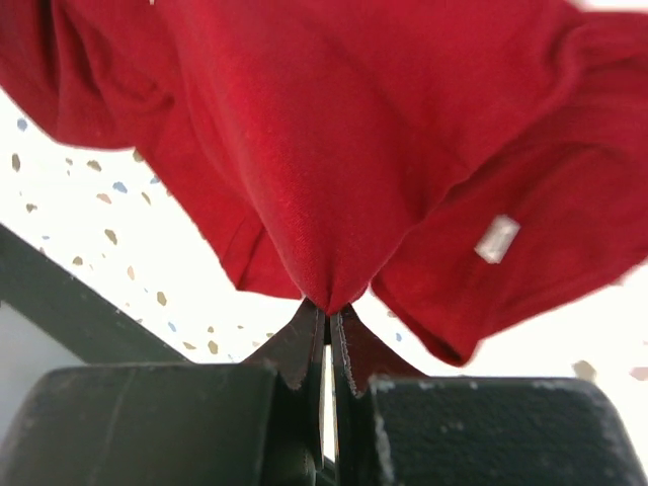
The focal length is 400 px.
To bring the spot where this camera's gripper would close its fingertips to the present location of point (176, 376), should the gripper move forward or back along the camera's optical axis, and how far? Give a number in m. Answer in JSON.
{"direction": "back", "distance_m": 0.116}

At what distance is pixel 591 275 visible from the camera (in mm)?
241

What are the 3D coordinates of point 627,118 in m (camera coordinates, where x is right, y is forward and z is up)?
(0.153, 0.204, 0.068)

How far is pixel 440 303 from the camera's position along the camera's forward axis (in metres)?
0.268

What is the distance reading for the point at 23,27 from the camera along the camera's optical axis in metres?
0.303

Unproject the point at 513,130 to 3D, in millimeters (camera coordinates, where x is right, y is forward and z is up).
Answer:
(98, 214, 65)

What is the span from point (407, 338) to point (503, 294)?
0.296ft

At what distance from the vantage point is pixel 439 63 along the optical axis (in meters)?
0.205

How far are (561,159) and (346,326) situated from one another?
0.620 feet

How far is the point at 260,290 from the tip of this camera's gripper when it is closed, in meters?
0.197

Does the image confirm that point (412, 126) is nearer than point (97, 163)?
Yes

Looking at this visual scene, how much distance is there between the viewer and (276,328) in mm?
352

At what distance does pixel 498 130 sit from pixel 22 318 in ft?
1.875

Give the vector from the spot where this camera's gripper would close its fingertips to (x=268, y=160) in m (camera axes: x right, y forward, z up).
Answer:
(-0.024, 0.008, 0.053)

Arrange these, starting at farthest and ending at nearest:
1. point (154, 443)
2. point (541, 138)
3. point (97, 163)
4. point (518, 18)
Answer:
point (97, 163), point (541, 138), point (518, 18), point (154, 443)

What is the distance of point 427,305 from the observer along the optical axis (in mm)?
276

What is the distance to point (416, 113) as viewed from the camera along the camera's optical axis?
21.8 cm

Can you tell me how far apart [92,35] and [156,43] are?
0.071 metres

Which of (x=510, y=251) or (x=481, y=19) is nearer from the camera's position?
(x=481, y=19)

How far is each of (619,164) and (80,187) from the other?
16.90 inches

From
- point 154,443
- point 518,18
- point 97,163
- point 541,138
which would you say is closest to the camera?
point 154,443

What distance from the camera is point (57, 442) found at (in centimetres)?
3.0

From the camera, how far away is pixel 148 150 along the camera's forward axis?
30.7cm

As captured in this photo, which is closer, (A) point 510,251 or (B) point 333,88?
(B) point 333,88

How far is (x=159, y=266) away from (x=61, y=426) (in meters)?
0.375

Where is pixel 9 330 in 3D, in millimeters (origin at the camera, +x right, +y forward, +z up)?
(-422, 514, -106)

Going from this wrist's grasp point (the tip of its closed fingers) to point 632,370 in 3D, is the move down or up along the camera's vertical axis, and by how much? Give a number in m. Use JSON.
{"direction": "down", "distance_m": 0.061}
